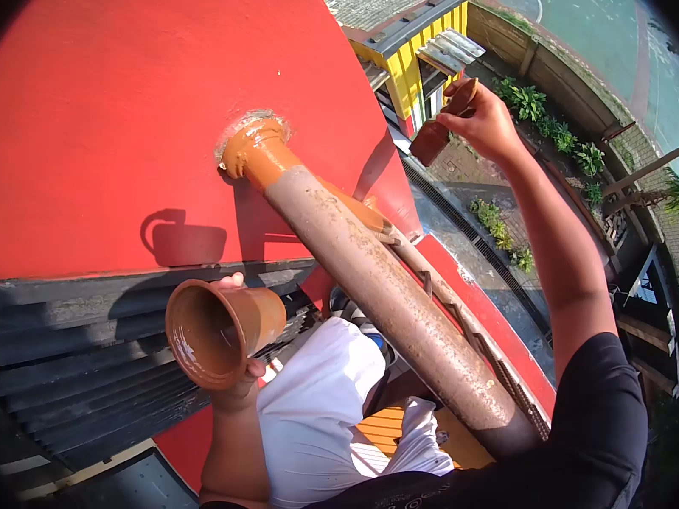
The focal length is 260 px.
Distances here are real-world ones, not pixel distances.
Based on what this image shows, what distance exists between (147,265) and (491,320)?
29.33 inches

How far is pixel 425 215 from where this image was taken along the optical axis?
545.6 centimetres

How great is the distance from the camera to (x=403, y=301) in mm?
166

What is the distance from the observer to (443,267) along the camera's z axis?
0.64 metres

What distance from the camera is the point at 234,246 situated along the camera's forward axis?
1.199 feet

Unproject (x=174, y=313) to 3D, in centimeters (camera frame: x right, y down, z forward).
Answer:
(-13.9, 5.0, 18.5)

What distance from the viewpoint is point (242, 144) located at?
19.7cm

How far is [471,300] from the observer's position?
2.035 ft

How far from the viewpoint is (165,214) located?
21.2 cm

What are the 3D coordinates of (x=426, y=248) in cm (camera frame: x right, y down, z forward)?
(22.5, -1.6, 65.1)

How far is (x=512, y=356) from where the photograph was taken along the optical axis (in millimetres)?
571

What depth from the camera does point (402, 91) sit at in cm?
347.6

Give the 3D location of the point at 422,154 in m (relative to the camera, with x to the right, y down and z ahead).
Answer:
(0.138, -0.168, 0.400)
